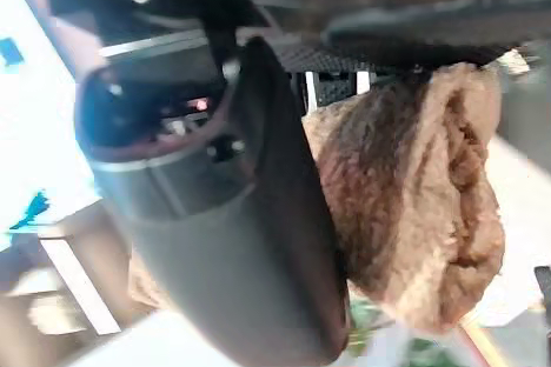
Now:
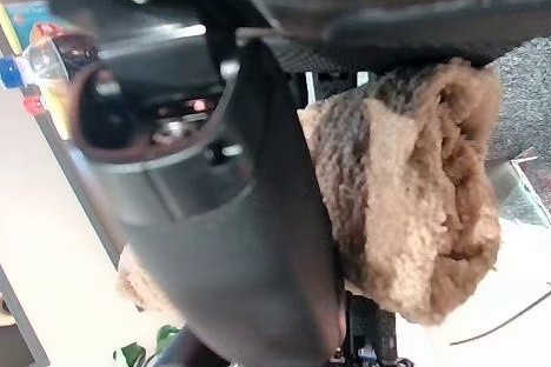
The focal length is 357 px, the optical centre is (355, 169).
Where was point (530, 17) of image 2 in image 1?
on the gripper
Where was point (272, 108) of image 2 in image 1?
on the gripper
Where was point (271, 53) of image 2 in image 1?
on the gripper
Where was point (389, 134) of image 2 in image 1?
moved
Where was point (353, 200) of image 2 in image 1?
moved
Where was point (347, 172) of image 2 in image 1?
moved
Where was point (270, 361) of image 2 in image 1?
on the gripper
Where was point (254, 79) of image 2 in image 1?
on the gripper
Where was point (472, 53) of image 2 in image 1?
on the gripper
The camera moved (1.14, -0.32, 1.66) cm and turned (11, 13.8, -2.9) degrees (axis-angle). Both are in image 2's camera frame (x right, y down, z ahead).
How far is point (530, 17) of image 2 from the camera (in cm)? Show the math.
Match in image 1: it moves with the camera, so can't triangulate
Estimated depth ≈ 5.4 cm
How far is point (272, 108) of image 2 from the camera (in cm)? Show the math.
Match in image 1: it moves with the camera, so can't triangulate
Estimated depth ≈ 6.5 cm
